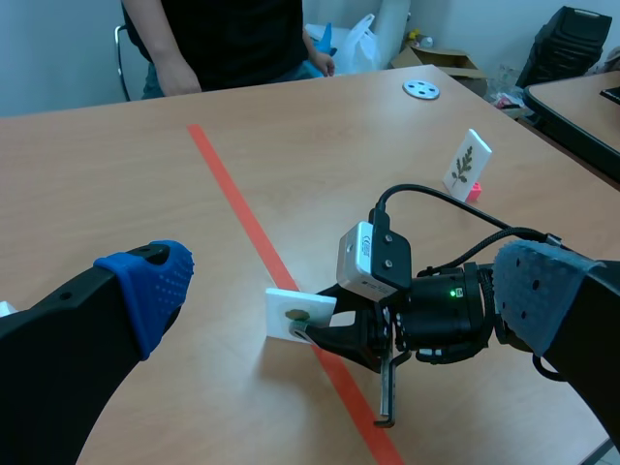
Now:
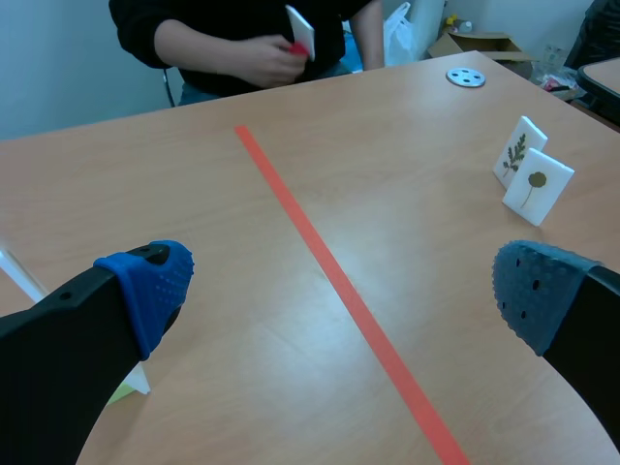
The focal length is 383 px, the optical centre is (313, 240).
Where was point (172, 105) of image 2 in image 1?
[128, 99]
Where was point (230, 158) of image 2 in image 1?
[180, 158]
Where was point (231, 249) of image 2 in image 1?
hidden
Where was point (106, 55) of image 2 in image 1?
[54, 43]
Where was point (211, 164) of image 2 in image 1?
[160, 163]
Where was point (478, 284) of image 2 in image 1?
hidden
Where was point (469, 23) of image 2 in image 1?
[430, 39]
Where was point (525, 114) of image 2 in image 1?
[472, 128]
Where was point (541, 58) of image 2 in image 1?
[495, 77]
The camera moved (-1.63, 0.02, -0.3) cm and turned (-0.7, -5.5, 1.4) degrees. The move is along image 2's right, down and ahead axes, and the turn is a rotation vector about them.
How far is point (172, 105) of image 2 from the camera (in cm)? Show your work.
Same point in image 1: (128, 99)
Lens distortion: small
Without the rotation = (128, 99) rotated by (0.7, 5.5, -1.4) degrees = (168, 103)
Shift in x = 168 - 172 = -4 px, too small to triangulate
Estimated depth ≈ 108.5 cm
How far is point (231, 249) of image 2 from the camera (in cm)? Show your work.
Same point in image 1: hidden, so can't triangulate
Estimated depth ≈ 42.7 cm
